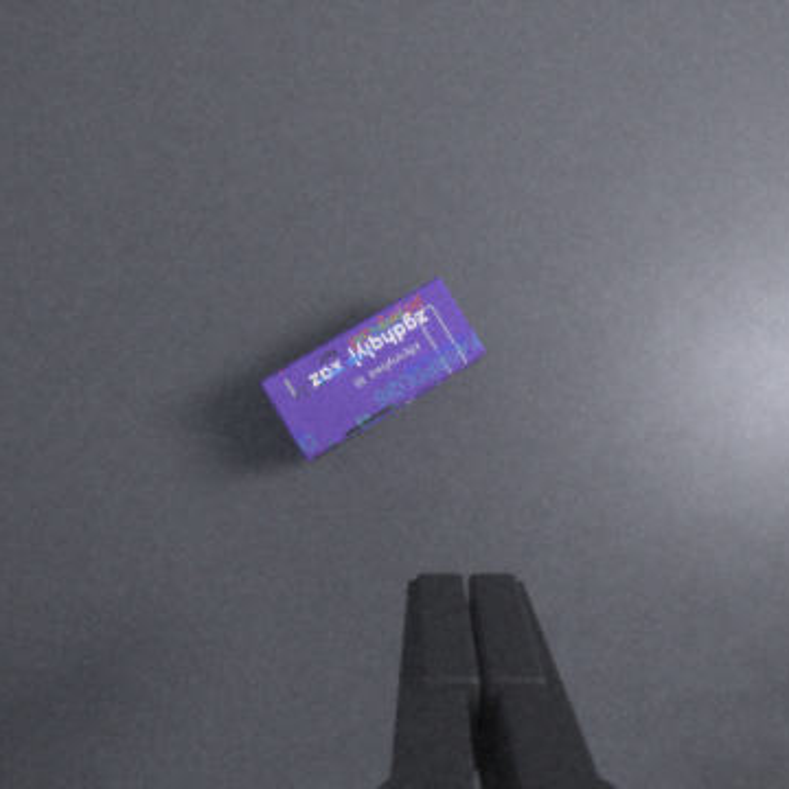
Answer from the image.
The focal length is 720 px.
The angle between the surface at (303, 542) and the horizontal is 0°.
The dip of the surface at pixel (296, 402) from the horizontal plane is 0°.
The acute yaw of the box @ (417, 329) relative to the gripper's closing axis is 32°.
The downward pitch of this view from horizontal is 84°.
